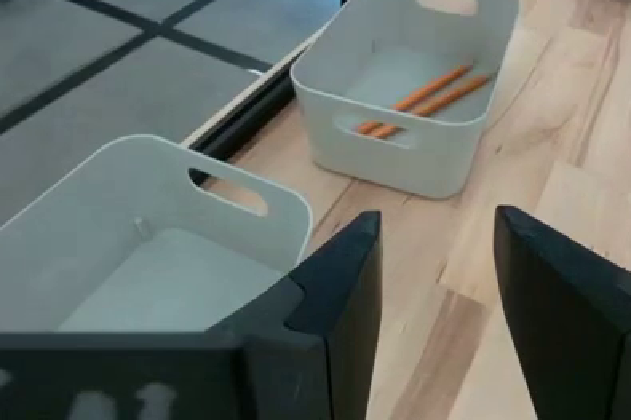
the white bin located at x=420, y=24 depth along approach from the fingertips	15.7 inches
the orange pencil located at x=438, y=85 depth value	18.4 inches
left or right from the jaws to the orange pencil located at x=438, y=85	Right
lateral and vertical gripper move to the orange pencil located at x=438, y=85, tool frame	1.3 inches to the right, 2.2 inches down
